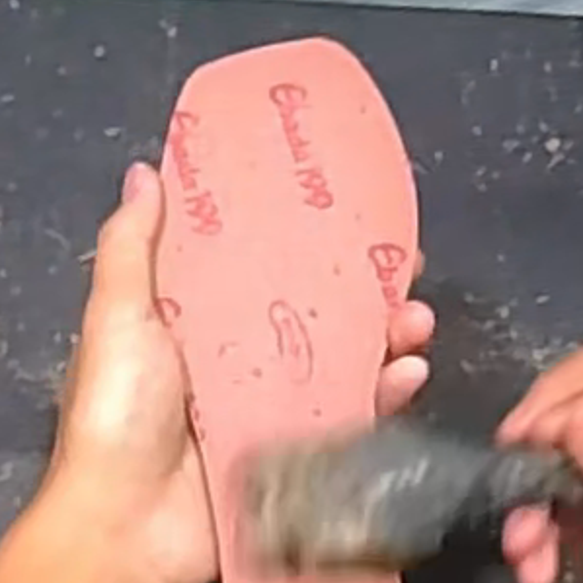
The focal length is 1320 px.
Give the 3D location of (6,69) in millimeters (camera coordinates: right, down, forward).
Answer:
(-135, -105, 631)

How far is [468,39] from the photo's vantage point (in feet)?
2.124

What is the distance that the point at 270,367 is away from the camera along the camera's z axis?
405 mm

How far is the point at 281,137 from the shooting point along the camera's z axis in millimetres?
435

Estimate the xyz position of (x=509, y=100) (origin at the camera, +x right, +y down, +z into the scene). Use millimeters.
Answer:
(104, -91, 630)

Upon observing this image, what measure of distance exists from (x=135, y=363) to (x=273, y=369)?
46 mm

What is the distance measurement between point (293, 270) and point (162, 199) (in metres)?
0.047

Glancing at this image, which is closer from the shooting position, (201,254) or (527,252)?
(201,254)

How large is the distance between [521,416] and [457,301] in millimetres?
228

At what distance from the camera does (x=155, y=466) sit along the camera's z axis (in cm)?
38.3

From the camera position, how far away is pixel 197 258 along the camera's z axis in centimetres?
41.6

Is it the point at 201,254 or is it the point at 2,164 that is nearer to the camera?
the point at 201,254

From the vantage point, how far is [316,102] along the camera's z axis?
44.1 cm

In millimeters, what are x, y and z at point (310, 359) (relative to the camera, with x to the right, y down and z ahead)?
(6, 21, 408)

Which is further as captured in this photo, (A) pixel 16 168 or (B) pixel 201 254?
(A) pixel 16 168

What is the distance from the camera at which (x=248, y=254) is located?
41.9 centimetres

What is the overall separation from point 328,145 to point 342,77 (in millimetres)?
27

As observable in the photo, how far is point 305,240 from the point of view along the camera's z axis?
0.422m

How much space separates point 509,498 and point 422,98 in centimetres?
29.2

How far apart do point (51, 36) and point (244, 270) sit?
10.69 inches

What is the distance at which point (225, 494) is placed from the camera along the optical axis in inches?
15.47
